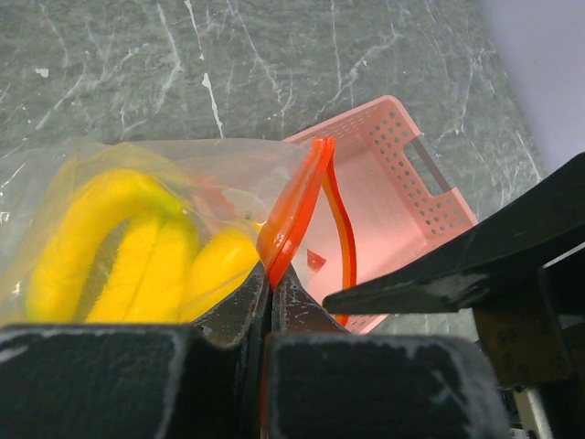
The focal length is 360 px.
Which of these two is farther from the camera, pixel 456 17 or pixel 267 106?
pixel 456 17

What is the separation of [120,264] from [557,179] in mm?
269

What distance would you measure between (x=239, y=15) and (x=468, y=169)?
0.428 m

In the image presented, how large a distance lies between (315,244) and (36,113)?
0.339 m

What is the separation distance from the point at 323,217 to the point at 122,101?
27.4cm

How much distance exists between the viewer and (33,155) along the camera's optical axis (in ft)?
1.183

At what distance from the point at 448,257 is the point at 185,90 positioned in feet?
1.312

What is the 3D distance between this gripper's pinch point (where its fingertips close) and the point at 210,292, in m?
0.098

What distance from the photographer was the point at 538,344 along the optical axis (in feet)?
0.449

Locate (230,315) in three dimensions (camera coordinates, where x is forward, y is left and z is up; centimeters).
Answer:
(9.1, 1.5, -2.4)

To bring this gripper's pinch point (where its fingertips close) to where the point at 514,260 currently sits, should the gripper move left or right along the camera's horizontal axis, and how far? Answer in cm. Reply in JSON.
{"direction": "right", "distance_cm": 7.9}

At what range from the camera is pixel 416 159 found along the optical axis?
48.3cm

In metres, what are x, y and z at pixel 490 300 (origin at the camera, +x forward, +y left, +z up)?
(0.164, -0.092, -0.036)

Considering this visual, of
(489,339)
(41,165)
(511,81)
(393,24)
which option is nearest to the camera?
(489,339)

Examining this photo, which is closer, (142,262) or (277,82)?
(142,262)

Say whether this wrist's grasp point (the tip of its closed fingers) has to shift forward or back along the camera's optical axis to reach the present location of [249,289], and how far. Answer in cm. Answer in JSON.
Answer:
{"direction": "back", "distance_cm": 3.6}

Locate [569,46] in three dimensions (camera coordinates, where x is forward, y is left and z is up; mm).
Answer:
(644, -506, 319)

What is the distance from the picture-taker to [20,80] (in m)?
0.375

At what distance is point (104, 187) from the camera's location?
238 mm

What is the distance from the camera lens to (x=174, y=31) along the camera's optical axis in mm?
459

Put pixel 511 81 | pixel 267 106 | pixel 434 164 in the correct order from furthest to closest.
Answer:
pixel 511 81
pixel 267 106
pixel 434 164

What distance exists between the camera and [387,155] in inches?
19.52

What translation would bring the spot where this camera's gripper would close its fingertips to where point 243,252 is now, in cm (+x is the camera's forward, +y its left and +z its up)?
(8.5, 3.3, -0.1)

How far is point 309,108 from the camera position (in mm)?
503

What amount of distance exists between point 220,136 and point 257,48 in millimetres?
153

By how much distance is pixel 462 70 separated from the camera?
2.147ft

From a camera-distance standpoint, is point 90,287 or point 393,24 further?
point 393,24
